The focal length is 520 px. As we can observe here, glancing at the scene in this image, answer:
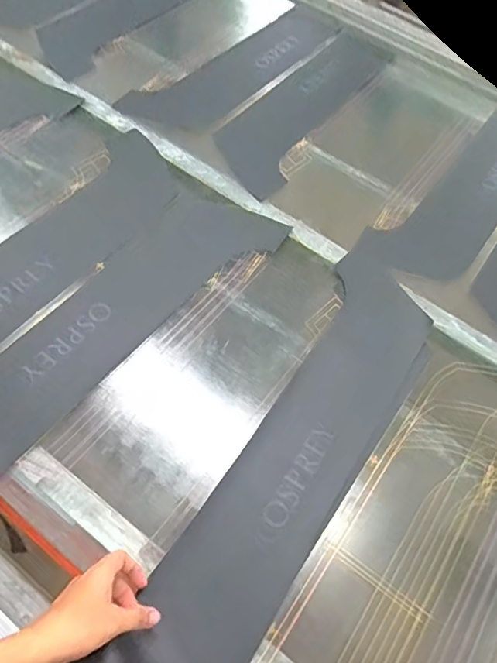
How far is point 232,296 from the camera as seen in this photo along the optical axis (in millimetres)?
797

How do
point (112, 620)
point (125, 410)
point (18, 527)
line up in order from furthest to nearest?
point (125, 410), point (18, 527), point (112, 620)

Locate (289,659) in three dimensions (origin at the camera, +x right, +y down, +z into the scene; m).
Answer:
(0.044, 0.355, 0.565)

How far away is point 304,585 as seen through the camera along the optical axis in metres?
0.603

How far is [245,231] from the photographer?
847 mm

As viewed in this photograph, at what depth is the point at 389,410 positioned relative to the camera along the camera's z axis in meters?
0.721

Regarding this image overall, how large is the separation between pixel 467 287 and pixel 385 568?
0.459m

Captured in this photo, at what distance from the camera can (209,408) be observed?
0.706 meters

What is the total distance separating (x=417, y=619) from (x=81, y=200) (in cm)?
75.4

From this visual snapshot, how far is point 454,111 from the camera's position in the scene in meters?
1.055

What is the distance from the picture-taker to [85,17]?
107.7cm

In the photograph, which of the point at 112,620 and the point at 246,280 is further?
the point at 246,280

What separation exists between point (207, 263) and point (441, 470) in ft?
1.459

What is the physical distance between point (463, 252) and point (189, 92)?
595mm

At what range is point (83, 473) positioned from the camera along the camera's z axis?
64.7cm

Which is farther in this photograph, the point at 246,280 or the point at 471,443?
the point at 246,280

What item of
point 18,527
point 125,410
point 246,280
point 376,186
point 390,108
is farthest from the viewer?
point 390,108

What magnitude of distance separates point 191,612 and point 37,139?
0.792 m

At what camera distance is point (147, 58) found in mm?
1051

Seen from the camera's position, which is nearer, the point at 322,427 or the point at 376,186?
the point at 322,427

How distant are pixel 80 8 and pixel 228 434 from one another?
96.1 cm

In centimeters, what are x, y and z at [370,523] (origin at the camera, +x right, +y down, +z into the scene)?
(15.0, 23.7, 64.4)

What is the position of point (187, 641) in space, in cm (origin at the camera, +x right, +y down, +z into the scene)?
(-6.5, 33.3, 56.1)
